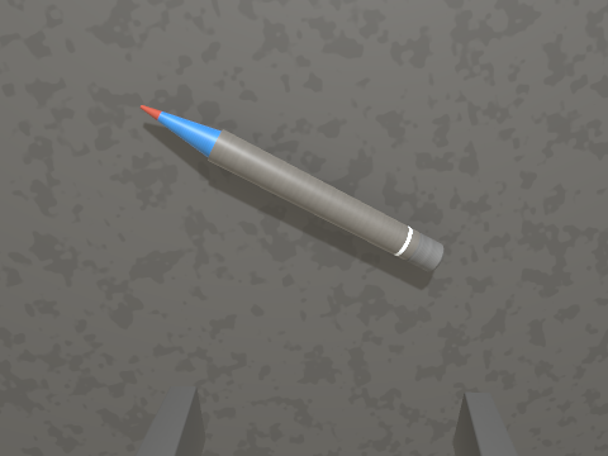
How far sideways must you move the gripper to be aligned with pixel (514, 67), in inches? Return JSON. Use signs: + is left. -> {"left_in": -2.2}
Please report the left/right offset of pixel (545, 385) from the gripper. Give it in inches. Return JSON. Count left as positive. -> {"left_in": -3.2}
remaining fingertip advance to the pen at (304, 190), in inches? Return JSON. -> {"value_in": 2.2}
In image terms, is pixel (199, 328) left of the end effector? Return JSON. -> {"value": true}
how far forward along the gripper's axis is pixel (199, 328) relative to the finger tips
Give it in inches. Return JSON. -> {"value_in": 2.0}
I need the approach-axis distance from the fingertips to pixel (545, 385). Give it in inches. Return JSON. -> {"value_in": 2.2}
